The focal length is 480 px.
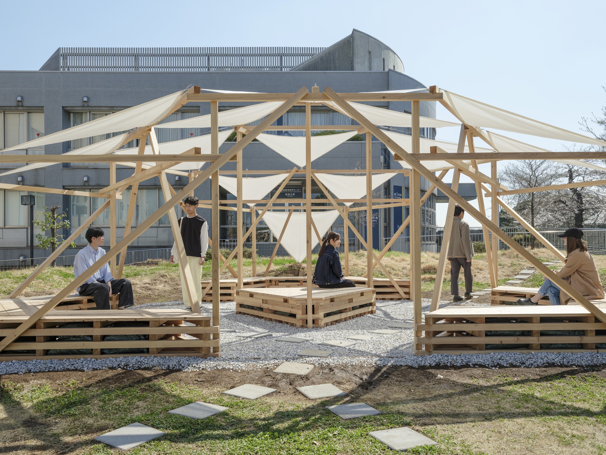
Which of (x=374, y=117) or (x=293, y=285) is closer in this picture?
(x=374, y=117)

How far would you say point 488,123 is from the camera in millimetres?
6043

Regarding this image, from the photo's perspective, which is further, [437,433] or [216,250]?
[216,250]

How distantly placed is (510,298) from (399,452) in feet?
19.7

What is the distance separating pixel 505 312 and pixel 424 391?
1.81 m

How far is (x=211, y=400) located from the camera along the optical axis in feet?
13.3

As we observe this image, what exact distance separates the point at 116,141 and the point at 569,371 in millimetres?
6852

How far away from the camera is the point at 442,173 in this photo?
425 inches

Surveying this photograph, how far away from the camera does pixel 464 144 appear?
20.9 feet

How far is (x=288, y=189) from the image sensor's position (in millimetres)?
24141

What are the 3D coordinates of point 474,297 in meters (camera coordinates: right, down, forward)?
(3.75, 1.53, 10.55)

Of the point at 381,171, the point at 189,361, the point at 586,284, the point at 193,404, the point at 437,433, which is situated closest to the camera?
the point at 437,433

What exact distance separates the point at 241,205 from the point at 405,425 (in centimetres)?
581

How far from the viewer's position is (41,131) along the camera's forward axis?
2284cm

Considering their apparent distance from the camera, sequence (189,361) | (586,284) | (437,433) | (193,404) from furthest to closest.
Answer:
(586,284) → (189,361) → (193,404) → (437,433)

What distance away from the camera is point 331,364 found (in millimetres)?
5234

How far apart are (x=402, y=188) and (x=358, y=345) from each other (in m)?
18.1

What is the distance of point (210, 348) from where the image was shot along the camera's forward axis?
5508 mm

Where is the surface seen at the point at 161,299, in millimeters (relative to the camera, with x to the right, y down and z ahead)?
(-3314, 1687, 11234)

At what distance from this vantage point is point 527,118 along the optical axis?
624 centimetres

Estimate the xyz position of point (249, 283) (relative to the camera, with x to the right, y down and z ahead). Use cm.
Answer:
(-122, 128, 1099)

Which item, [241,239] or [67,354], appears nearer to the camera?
[67,354]

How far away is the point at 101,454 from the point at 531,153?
4977mm
